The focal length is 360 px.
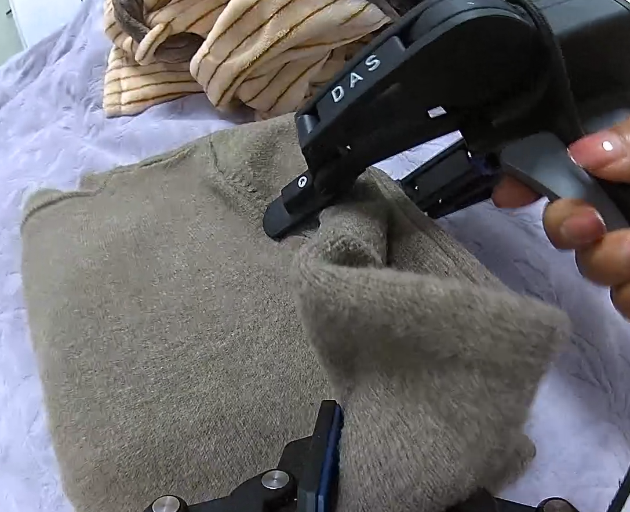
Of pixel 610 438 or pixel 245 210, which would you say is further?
pixel 245 210

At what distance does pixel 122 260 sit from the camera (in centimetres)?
18.1

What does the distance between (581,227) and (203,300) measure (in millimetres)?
159

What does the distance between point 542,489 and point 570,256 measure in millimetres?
139

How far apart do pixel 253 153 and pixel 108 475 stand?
7.14 inches

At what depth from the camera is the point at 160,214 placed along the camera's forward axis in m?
0.200

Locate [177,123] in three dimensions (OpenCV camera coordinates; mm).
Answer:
(-127, -123, 294)

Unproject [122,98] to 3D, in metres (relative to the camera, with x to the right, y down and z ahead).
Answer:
(-0.213, -0.180, 0.324)

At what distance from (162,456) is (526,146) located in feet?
0.592

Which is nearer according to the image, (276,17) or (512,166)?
(512,166)

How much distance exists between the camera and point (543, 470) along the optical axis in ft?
0.355

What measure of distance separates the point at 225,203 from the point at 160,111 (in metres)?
0.202

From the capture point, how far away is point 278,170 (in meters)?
0.203

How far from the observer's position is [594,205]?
0.089 metres

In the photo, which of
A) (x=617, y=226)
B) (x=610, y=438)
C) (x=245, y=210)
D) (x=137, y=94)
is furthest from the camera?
(x=137, y=94)

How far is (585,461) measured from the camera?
10.5cm

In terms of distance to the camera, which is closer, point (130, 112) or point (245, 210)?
point (245, 210)

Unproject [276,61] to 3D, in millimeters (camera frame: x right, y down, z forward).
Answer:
(-35, -155, 253)

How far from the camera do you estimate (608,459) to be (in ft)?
0.336

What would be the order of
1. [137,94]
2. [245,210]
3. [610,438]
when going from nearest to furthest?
[610,438], [245,210], [137,94]

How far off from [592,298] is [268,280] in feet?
0.591

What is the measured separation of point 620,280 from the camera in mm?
83

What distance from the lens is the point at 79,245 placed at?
18.9 cm
